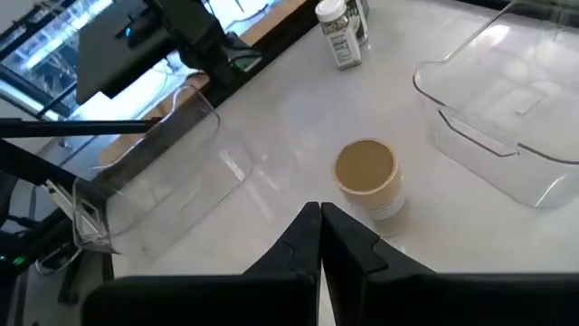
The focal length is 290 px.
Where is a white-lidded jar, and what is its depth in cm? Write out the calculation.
Position in the image: (330, 22)
Edge pixels: (326, 37), (352, 28)
Size in pixels = sqrt((352 - 326)^2 + (37 - 28)^2) = 28 px
True size: about 4.1 cm
Distance = focal length * true size / size in pixels = 290 * 4.1 / 28 = 42.5 cm
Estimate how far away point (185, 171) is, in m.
0.538
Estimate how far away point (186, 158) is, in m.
0.556
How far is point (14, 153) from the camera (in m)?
0.461
